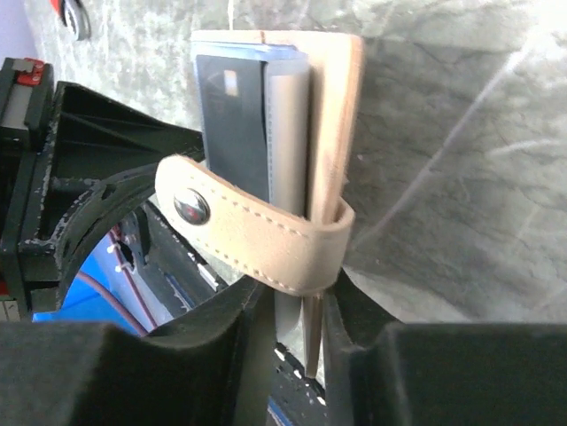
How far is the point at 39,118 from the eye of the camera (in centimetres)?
16.3

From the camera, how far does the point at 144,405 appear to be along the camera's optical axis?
0.130 ft

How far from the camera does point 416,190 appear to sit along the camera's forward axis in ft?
0.433

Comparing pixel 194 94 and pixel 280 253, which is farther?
pixel 194 94

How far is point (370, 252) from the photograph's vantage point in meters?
0.160

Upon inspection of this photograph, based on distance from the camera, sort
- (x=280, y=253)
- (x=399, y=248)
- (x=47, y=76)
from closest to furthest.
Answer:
(x=280, y=253) < (x=399, y=248) < (x=47, y=76)

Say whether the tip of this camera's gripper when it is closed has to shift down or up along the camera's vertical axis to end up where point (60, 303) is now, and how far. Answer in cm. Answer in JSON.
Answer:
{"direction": "down", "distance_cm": 2.1}

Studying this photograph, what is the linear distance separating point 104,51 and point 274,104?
0.313m

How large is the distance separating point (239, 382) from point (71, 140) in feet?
0.560

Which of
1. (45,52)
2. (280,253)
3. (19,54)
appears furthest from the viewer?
(19,54)

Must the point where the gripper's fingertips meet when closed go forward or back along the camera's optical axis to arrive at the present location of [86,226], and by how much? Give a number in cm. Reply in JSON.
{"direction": "forward", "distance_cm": 2.2}

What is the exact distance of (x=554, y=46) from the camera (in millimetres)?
88

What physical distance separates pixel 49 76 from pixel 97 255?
0.563 m

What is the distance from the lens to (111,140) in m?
0.200

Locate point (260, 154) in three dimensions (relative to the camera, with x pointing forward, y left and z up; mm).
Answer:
(106, 6, 16)

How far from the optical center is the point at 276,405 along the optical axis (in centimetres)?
28.7

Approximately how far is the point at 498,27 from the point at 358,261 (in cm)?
10.3

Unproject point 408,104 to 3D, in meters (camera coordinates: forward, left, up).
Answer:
(0.124, -0.042, 0.036)

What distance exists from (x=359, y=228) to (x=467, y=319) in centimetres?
5.4

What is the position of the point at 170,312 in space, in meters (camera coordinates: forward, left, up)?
(0.425, 0.121, -0.107)

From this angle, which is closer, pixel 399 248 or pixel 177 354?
pixel 177 354

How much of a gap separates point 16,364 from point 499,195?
0.382 feet

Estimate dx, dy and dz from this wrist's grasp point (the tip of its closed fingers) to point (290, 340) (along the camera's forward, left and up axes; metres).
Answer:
(0.092, 0.002, -0.062)

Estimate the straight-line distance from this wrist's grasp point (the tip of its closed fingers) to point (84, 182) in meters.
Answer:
0.097

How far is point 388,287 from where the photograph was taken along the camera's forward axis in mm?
158

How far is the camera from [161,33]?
0.249 meters

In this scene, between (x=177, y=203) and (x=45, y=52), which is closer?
(x=177, y=203)
